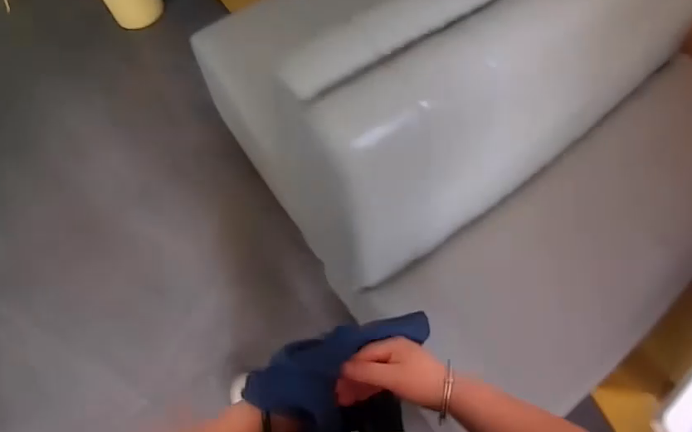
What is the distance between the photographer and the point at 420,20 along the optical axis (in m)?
0.626

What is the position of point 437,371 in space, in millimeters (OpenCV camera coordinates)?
(86, 143, 452)

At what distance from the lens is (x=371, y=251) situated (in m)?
0.840

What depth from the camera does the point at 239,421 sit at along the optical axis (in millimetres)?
409

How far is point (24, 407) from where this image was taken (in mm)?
1141

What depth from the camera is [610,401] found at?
123.1cm

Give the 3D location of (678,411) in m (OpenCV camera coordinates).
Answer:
(0.486, 0.283, 0.578)

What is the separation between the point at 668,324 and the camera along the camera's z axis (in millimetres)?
1285

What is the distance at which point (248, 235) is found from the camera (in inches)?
54.38

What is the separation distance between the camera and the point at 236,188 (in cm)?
144.2

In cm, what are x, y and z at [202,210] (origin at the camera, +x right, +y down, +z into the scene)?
(-40.6, -1.5, 140.0)

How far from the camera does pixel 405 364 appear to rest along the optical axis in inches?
18.11

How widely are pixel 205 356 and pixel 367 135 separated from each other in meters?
0.877
